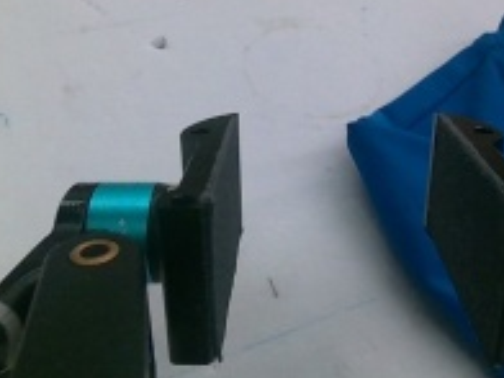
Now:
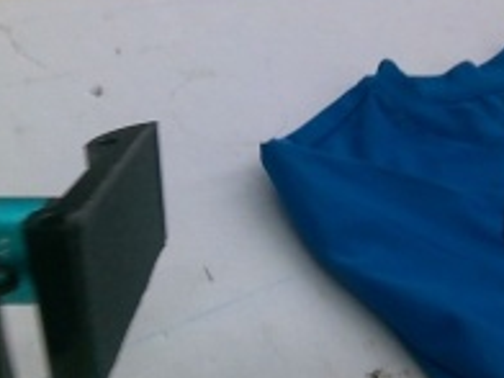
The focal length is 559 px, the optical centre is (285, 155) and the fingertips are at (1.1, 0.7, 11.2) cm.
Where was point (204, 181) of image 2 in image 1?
[277, 163]
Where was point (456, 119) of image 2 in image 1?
out of view
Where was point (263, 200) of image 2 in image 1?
[346, 192]
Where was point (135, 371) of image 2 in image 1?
out of view
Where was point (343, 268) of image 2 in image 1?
[438, 292]
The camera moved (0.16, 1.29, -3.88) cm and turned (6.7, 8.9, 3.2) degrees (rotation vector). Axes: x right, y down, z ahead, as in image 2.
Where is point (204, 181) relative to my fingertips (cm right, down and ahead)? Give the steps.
Same point in image 1: (277, 163)
Lens distortion: small
Corrected for the turn = (277, 163) rotated by (-6.7, -8.9, -3.2) degrees = (191, 232)
Shift in y = 232 - 181 = 51 px
Pixels from centre = 232 - 155 = 77 px
Depth = (focal length * move down - pixels from centre * move ahead) / shift = (559 * 1.29 - 77 * (-3.88)) / 51 = (721.11 - (-298.76)) / 51 = 1019.87 / 51 = 20.0 cm
Right of the camera = (x - centre x) * depth / focal length = (204 - 285) * 20.0 / 559 = -2.9 cm
Down from the camera = (y - centre y) * depth / focal length = (181 - 155) * 20.0 / 559 = 0.9 cm
From the fingertips = (right, down, depth) - fingertips = (-2.9, 0.9, 20.0) - (1.1, 0.7, 11.2) = (-4.0, 0.2, 8.8) cm
Would the fingertips close on that exact spot? no
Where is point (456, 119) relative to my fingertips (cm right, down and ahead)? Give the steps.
Same point in image 1: out of view, so can't triangulate
Depth by eye ~ 25.3 cm
Right of the camera = (x - centre x) * depth / focal length = (456 - 285) * 25.3 / 559 = 7.7 cm
Down from the camera = (y - centre y) * depth / focal length = (119 - 155) * 25.3 / 559 = -1.6 cm
From the fingertips = (right, down, depth) - fingertips = (7.7, -1.6, 25.3) - (1.1, 0.7, 11.2) = (6.6, -2.3, 14.1) cm
Would the fingertips close on that exact spot? no
